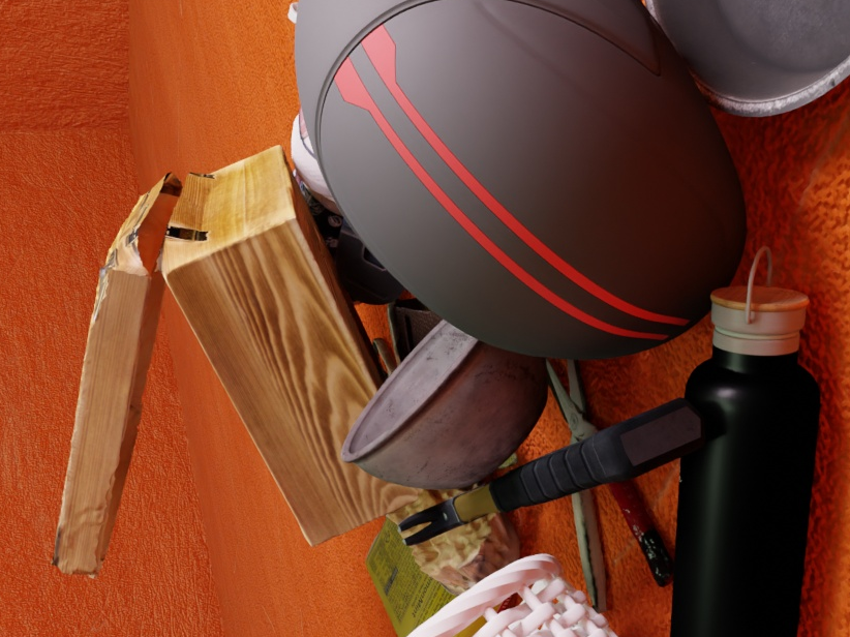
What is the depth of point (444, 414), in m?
0.53
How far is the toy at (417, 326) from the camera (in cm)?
76.2
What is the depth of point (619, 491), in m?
0.62
